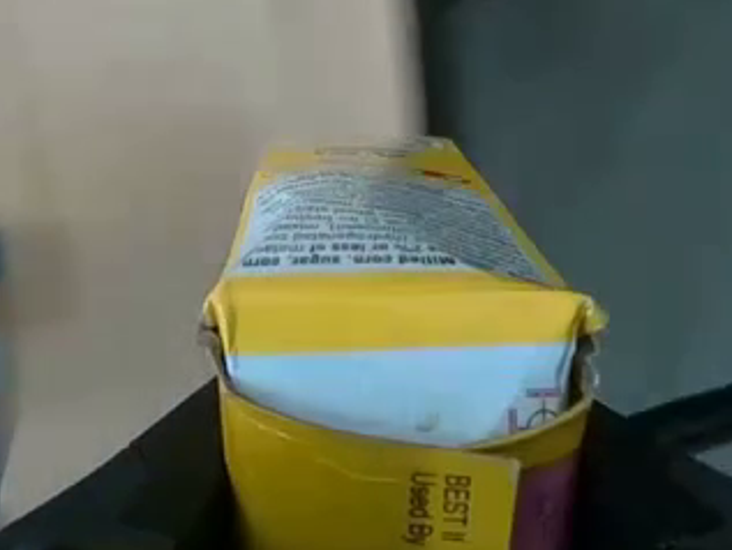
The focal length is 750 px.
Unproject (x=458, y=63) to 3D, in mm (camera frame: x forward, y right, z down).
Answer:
(309, 37, -87)

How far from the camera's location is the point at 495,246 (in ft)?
0.26

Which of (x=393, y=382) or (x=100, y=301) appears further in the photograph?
(x=100, y=301)

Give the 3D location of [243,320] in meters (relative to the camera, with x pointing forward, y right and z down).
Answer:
(0.065, -0.011, 0.004)

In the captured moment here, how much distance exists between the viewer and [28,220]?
10.35 inches

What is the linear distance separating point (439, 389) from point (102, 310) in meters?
0.24

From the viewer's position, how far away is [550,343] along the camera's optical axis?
0.221 feet

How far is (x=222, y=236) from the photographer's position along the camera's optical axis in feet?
0.95

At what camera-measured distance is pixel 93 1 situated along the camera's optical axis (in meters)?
0.25

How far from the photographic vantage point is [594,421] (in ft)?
0.28

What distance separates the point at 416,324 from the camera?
0.07 meters

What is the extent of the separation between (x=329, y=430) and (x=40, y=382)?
0.24 metres

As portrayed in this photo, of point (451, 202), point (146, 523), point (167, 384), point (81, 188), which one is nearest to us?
point (146, 523)

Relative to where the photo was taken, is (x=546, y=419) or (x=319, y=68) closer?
(x=546, y=419)

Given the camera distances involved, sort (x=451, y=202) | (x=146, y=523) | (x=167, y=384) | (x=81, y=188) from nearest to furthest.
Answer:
(x=146, y=523) → (x=451, y=202) → (x=81, y=188) → (x=167, y=384)

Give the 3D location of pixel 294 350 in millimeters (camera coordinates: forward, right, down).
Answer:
(66, -6, 7)

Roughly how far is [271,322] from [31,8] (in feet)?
0.76

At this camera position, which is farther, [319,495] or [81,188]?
[81,188]

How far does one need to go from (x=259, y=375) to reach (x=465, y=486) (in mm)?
21

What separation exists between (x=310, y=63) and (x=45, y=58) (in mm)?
97

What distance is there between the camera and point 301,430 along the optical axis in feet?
0.21

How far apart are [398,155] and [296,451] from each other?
5.8cm

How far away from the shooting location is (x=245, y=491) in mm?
68
